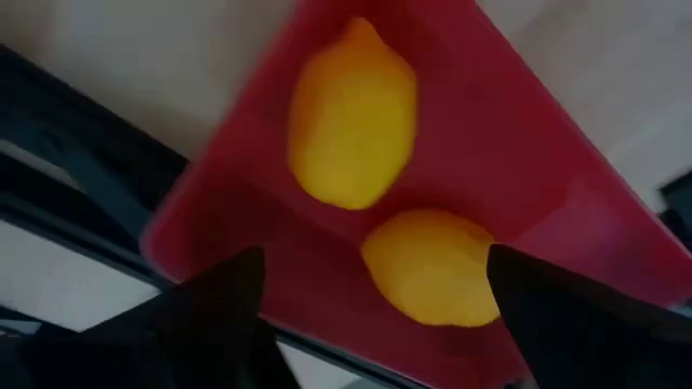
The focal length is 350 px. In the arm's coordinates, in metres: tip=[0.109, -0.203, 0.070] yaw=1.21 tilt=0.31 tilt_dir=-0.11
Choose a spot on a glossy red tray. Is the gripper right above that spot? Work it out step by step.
Glossy red tray: pixel (508, 142)
Spot straight below the gripper: (357, 142)
Offset right in the picture ≈ 0.074 m
Offset up in the picture ≈ -0.001 m
Picture right, in the arm's axes = (cos(yaw), sin(yaw)) = (cos(1.21), sin(1.21)) = (0.353, 0.936)
Picture up, in the arm's axes = (-sin(yaw), cos(yaw)) = (-0.936, 0.353)
Move = offset right * picture right + offset up * picture up = 0.074 * (0.353, 0.936) + (-0.001) * (-0.936, 0.353) = (0.027, 0.069) m
Target = tip + move = (0.109, -0.203) + (0.027, 0.069) = (0.136, -0.134) m
Length of the move = sqrt(0.027^2 + 0.069^2) = 0.074 m
Lined up (within 0.02 m)? 0.074 >= 0.02, so no
